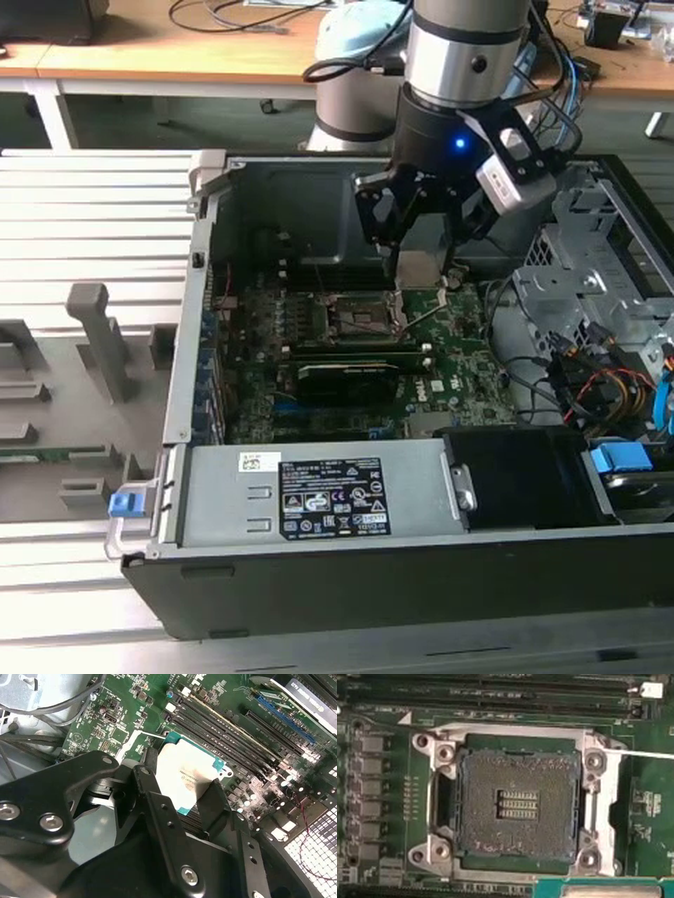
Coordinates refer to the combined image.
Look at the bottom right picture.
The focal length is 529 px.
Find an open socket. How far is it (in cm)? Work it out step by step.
Location: (517, 806)
Edge pixels: (428, 800), (611, 807)
Size in the image = √((611 - 428)² + (807 - 800)²) = 183 px
Real size ≈ 8.7 cm
Distance = focal length × real size / size in the image = 529 × 8.7 / 183 = 25.1 cm
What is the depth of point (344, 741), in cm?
25.6
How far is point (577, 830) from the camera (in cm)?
25.1
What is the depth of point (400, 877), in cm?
25.8
